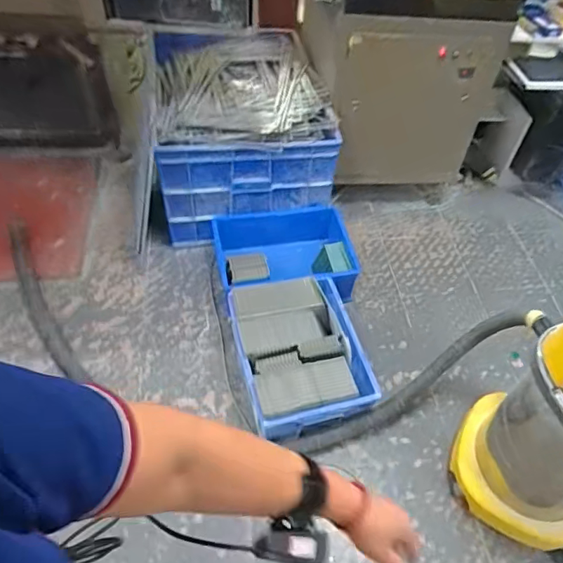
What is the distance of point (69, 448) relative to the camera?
11.94 inches

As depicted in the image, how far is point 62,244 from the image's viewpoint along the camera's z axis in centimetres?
186.8

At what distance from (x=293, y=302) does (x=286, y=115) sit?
24.94 inches

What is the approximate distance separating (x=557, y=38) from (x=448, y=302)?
108.4 centimetres

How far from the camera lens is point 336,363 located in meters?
1.37

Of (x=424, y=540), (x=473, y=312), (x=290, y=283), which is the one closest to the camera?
(x=424, y=540)

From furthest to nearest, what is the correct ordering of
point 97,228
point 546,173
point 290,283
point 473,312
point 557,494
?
point 546,173 > point 97,228 > point 473,312 > point 290,283 > point 557,494

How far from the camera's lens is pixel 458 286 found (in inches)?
72.46

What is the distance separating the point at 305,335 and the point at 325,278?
0.24m

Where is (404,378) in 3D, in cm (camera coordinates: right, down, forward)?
(40.4, 31.9, 157.6)

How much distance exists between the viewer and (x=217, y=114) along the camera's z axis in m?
1.66

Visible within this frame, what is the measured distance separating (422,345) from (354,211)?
737 millimetres

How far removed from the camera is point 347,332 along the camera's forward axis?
1.48m

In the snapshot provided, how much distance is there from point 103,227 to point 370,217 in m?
1.10

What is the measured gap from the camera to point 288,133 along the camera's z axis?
1601 mm

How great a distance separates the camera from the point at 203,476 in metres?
0.42

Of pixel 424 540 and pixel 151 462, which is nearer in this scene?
pixel 151 462

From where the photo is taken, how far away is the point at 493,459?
128.0 centimetres

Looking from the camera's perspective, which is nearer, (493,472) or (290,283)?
(493,472)

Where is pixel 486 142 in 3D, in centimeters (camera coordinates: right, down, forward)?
(97.0, -65.5, 228.5)

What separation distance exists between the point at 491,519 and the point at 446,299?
30.65 inches

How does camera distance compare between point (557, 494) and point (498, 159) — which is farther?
point (498, 159)

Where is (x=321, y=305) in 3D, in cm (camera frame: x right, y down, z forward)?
(12.6, 7.5, 150.4)
